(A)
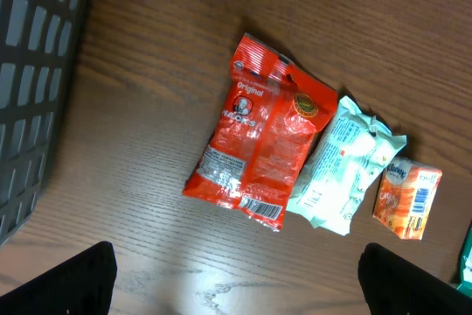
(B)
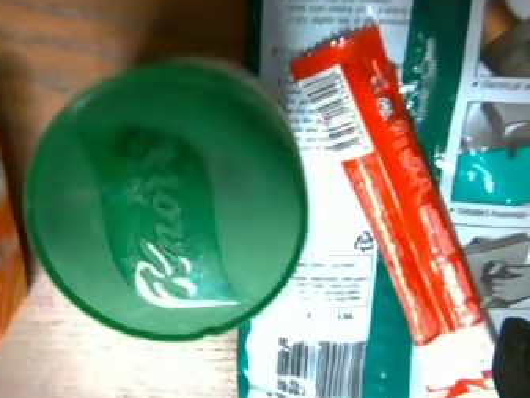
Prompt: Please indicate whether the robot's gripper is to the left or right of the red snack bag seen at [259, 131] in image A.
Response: left

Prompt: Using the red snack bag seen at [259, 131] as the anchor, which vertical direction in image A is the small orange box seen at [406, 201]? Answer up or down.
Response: down

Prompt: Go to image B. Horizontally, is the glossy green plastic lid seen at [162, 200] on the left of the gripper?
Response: yes

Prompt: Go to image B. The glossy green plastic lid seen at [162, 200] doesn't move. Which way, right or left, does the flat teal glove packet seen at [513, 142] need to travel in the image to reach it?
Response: left

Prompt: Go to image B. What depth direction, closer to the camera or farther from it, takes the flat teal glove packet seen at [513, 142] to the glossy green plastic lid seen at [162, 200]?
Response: closer

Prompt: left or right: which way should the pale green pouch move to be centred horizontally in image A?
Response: left

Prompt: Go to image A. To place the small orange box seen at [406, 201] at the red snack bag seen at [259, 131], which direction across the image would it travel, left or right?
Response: left

